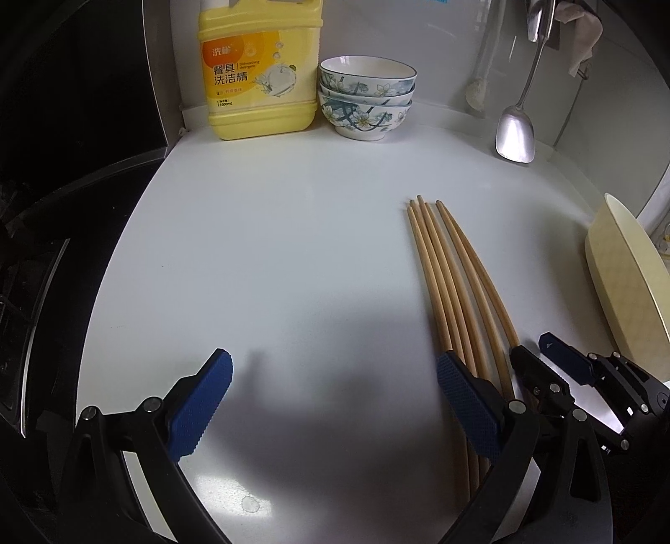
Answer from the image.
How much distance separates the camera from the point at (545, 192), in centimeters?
It's roughly 29.4 cm from the lens.
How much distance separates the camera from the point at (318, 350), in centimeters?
It's roughly 14.3 cm from the lens.
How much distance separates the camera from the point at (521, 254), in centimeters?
It's roughly 20.3 cm from the lens.
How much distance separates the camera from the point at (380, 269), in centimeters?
It's roughly 17.8 cm from the lens.
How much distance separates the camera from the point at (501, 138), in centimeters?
It's roughly 29.5 cm from the lens.
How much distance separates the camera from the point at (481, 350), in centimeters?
It's roughly 14.4 cm from the lens.
